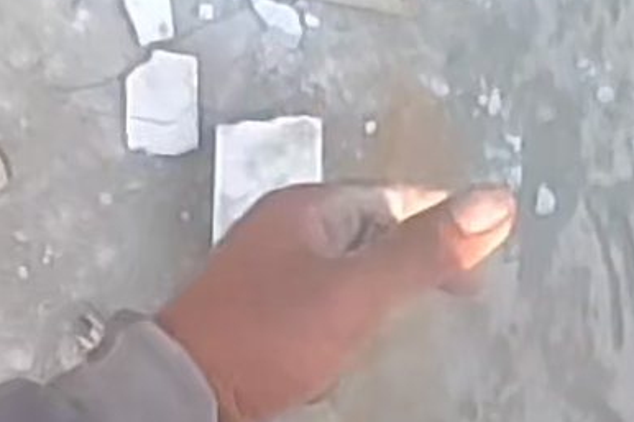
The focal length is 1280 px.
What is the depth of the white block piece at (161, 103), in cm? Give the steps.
Endpoints: (161, 49), (161, 158)
Actual span ≈ 11.8 cm
Apparent span = 158 - 49 = 109 px
Distance from the camera = focal length * actual span / apparent span = 1280 * 11.8 / 109 = 138.6 cm
